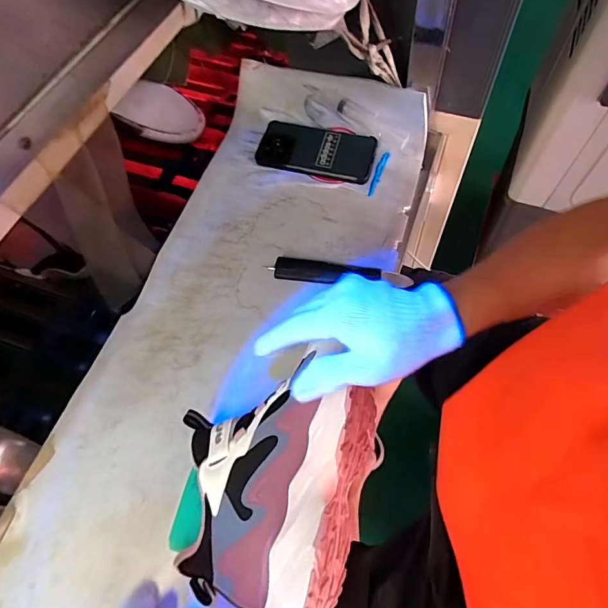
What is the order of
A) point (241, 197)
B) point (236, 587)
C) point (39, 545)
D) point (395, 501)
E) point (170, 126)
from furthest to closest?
point (395, 501) > point (170, 126) > point (241, 197) > point (39, 545) > point (236, 587)

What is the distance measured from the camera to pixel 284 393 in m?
0.41

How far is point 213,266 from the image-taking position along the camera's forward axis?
55.6cm

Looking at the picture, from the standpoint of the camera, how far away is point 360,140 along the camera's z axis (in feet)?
1.94

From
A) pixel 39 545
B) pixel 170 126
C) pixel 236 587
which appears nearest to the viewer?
pixel 236 587

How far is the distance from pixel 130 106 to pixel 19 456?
47.7 centimetres

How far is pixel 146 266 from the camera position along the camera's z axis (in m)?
0.56

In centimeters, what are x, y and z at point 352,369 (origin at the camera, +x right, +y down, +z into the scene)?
(4.2, 5.0, 35.7)

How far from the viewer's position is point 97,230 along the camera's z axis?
1.522 ft

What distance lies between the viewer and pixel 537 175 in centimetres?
74.2

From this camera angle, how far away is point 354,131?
0.59 m

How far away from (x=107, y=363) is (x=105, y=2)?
1.512 feet

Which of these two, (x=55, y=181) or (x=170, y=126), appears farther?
(x=170, y=126)

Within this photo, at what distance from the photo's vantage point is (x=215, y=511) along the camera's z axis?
0.40 m

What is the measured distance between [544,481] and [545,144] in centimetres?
57.5

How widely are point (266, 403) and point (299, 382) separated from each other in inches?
2.82

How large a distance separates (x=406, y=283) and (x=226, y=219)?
10.05 inches

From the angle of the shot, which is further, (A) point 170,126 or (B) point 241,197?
(A) point 170,126

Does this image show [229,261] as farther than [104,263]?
Yes

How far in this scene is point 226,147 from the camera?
24.49 inches

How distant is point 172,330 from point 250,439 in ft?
0.61

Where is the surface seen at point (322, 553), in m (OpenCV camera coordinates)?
(0.017, 0.186, 0.353)

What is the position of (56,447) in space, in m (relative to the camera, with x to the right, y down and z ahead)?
(-0.255, 0.144, 0.495)
